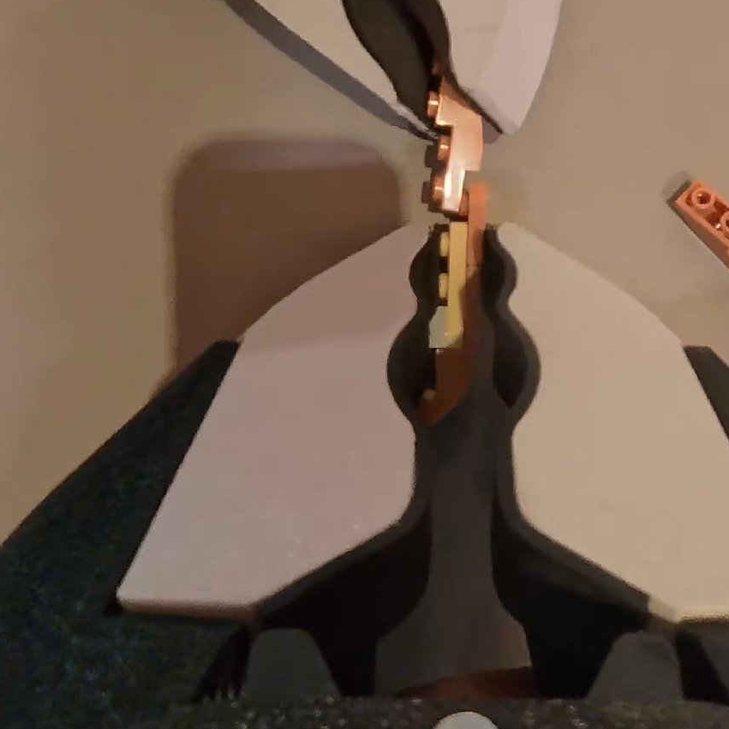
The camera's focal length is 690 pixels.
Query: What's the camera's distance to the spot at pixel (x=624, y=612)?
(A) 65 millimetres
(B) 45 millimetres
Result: (A) 65 millimetres
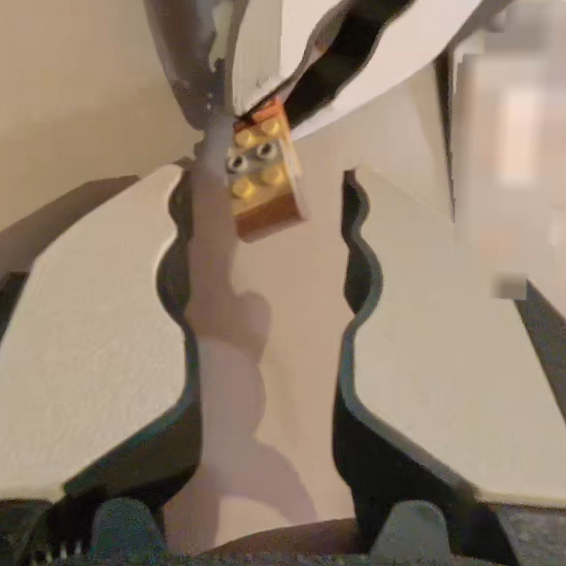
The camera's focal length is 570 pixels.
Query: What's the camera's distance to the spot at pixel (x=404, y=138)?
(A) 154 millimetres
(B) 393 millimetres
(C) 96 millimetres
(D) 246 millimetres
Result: (D) 246 millimetres
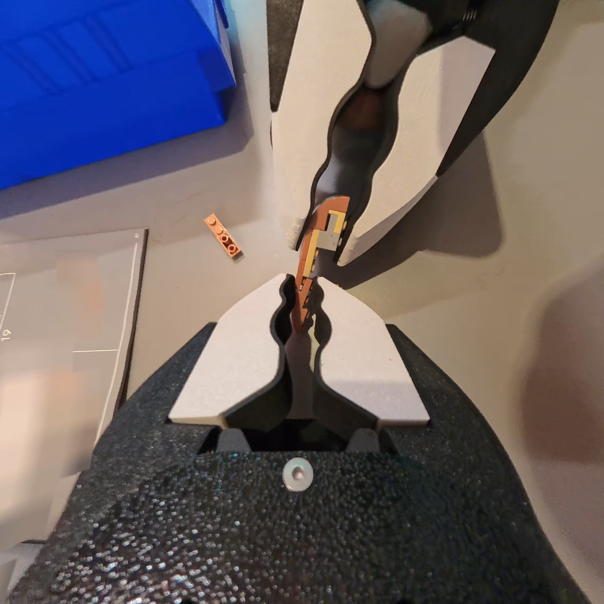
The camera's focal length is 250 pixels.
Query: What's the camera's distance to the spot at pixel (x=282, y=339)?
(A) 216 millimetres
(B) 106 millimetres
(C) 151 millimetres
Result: (B) 106 millimetres
